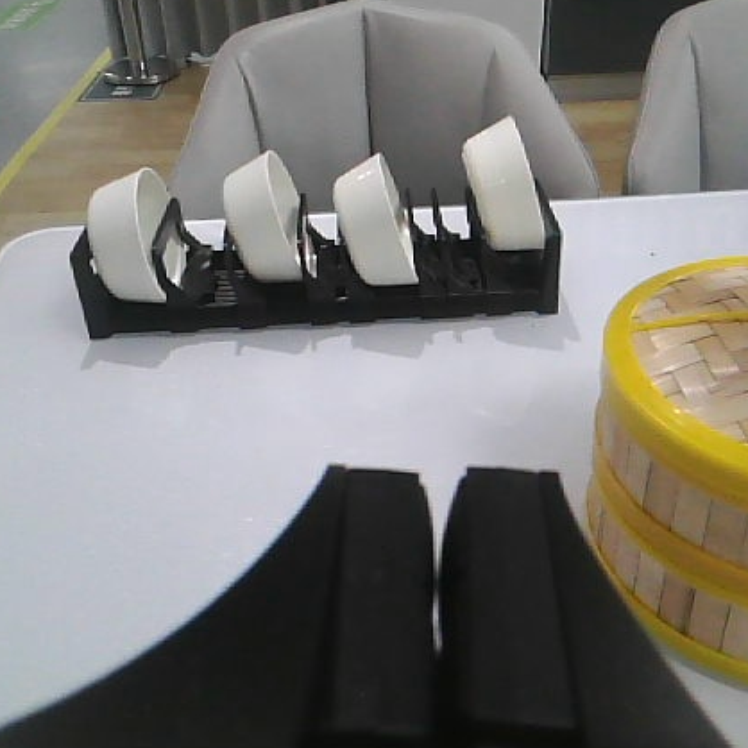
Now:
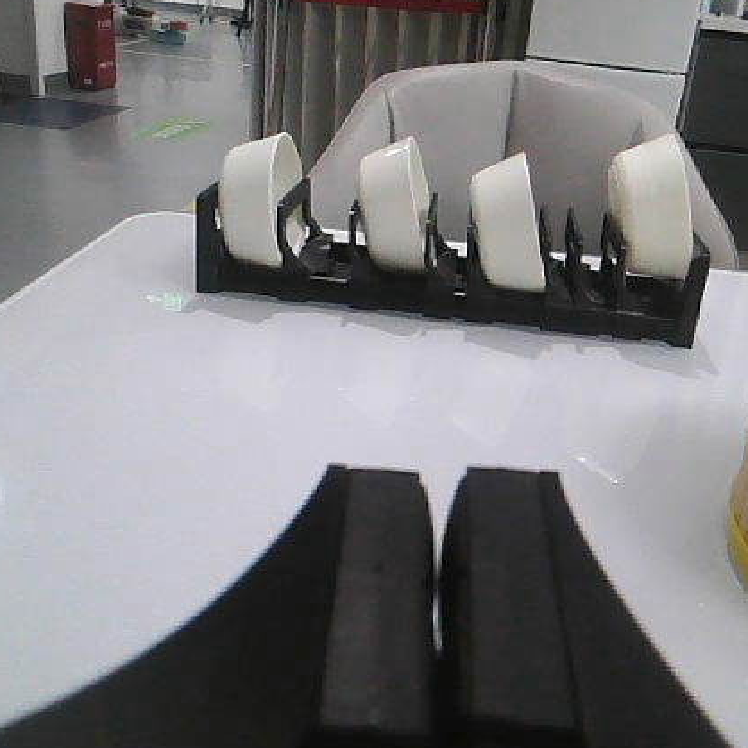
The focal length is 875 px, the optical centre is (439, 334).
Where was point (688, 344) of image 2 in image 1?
[553, 310]
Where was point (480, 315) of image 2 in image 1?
[363, 315]
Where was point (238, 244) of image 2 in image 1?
[120, 287]
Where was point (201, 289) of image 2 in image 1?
[94, 334]
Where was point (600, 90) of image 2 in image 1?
[450, 21]
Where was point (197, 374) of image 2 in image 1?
[110, 446]
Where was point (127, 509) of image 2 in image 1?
[75, 621]
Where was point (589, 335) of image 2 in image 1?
[465, 317]
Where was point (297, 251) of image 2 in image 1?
[179, 278]
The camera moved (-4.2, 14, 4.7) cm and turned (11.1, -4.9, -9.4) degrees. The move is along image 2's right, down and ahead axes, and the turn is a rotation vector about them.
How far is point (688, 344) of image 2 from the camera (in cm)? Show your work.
Same point in image 1: (553, 310)
Lens distortion: small
Without the rotation = (553, 310) rotated by (-11.1, 4.9, 9.4) degrees = (621, 507)
Disparity in y = 507 - 344 = 163 px
Pixels from centre = 507 - 334 = 173 px
Depth = (focal length * move down - pixels from centre * move ahead) / disparity = (875 * 14 - 173 * 4.7) / 163 = (12250 - 813.1) / 163 = 11436.9 / 163 = 70.2 cm
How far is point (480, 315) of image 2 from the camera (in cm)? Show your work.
Same point in image 1: (363, 315)
Lens distortion: small
Without the rotation = (363, 315) rotated by (-11.1, 4.9, 9.4) degrees = (428, 479)
Disparity in y = 479 - 315 = 164 px
Pixels from centre = 479 - 334 = 145 px
Depth = (focal length * move down - pixels from centre * move ahead) / disparity = (875 * 14 - 145 * 4.7) / 164 = (12250 - 681.5) / 164 = 11568.5 / 164 = 70.5 cm
